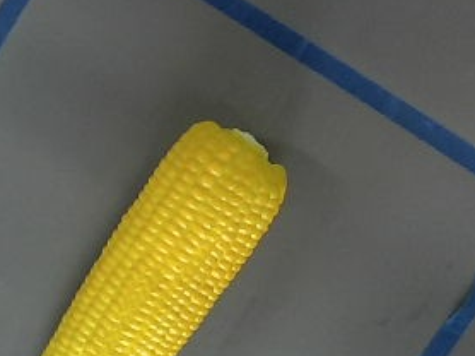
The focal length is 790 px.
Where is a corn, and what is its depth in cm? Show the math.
Pixel: (207, 206)
Endpoints: (83, 284), (178, 350)
Size in pixels = √((178 - 83)² + (350 - 284)²) = 116 px
Real size ≈ 4.7 cm
Depth = focal length · real size / size in pixels = 790 · 4.7 / 116 = 32.0 cm
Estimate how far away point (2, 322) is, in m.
0.357
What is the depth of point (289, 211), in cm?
34.6
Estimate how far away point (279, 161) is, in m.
0.345
